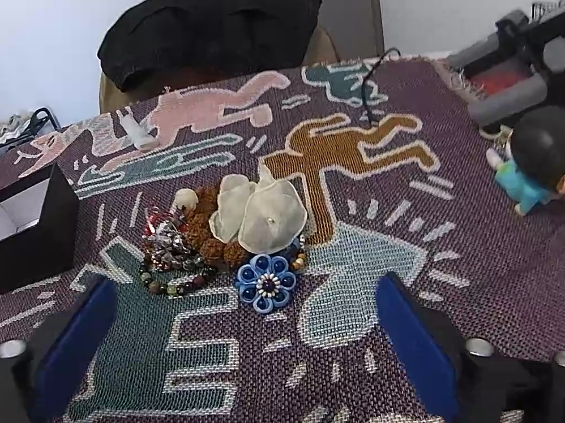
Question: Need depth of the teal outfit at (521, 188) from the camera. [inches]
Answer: Estimated at 8.4 in.

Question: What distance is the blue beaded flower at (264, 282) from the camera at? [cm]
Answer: I'd say 22.4 cm.

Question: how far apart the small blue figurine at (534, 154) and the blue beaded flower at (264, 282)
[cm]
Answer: approx 21.8 cm

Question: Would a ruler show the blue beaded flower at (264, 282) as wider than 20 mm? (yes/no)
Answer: yes

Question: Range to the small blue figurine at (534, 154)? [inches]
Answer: Around 7.3 in.

